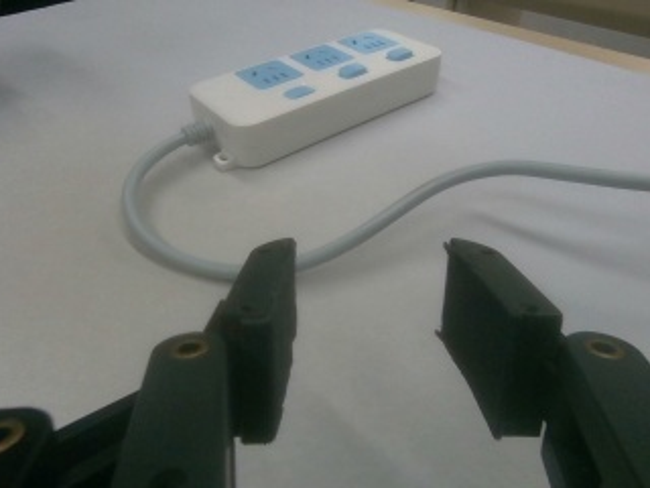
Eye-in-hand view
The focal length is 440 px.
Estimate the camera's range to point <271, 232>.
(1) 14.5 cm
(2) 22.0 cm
(2)
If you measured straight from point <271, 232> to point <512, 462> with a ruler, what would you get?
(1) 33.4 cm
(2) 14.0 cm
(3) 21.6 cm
(2)
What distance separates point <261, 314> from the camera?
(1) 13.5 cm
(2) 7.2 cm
(2)
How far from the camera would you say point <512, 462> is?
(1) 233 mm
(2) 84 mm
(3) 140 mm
(3)
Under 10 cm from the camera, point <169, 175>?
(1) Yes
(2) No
(2)
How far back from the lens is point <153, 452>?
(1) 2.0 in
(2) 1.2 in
(1)
